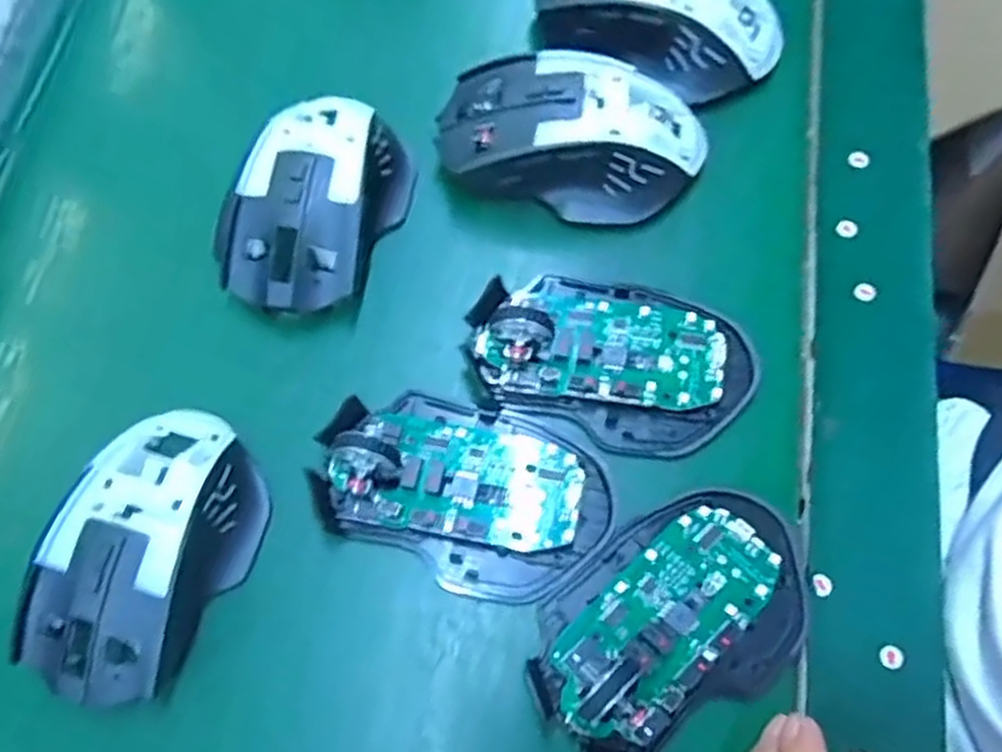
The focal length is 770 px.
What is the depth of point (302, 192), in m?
0.321
